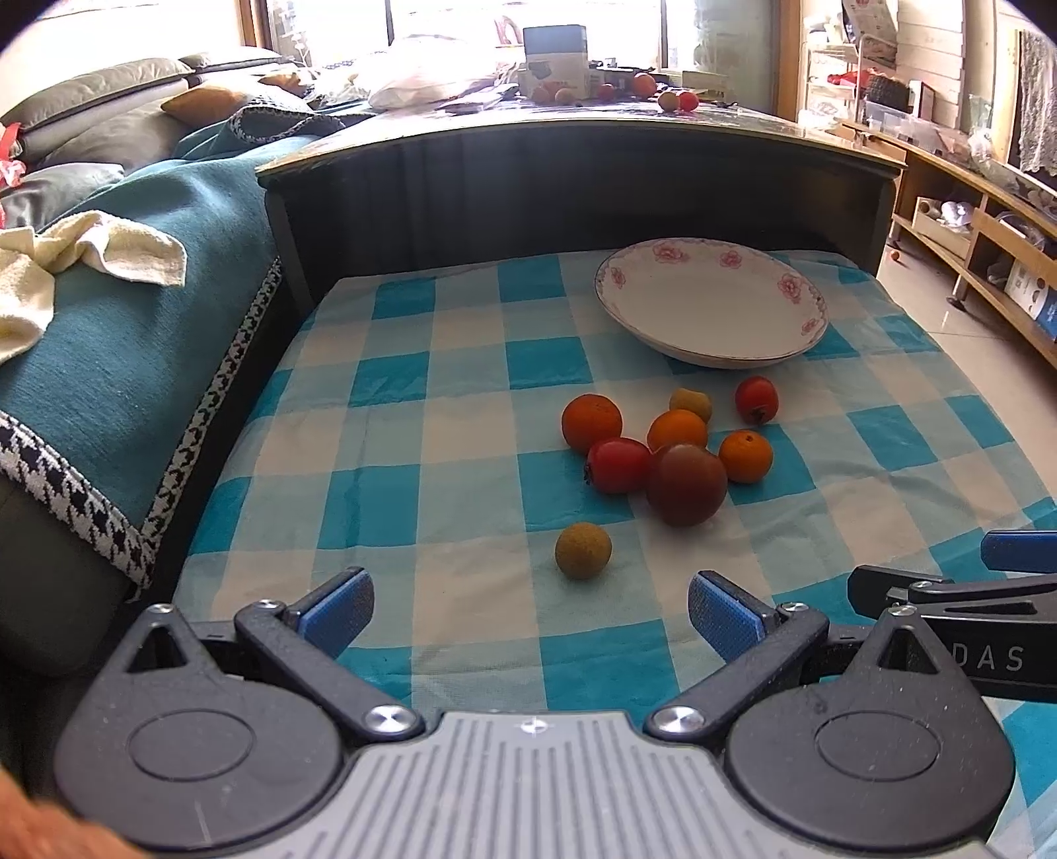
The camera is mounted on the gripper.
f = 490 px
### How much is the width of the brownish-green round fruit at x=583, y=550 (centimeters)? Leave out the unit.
2.7

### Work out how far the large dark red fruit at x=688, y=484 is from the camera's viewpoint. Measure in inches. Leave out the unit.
8.8

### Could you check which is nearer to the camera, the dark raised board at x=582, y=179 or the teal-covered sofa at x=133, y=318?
teal-covered sofa

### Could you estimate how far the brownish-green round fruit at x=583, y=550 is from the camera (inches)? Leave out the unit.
8.5

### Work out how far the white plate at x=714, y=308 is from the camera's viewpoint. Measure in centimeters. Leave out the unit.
36.5

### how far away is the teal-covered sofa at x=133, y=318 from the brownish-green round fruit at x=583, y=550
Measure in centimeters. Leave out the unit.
29.7

